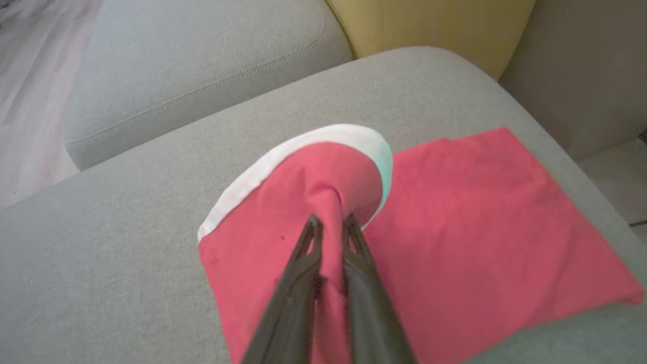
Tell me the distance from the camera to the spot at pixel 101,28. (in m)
Around 0.625 m.
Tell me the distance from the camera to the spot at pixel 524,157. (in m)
Around 0.223 m.
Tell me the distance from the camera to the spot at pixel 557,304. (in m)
Around 0.155 m.
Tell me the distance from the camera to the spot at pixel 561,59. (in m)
Around 0.442 m.
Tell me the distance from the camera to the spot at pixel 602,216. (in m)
Around 0.198 m.
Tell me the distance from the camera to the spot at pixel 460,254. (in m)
Around 0.177 m.
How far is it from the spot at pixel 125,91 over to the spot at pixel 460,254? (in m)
Around 0.562 m.
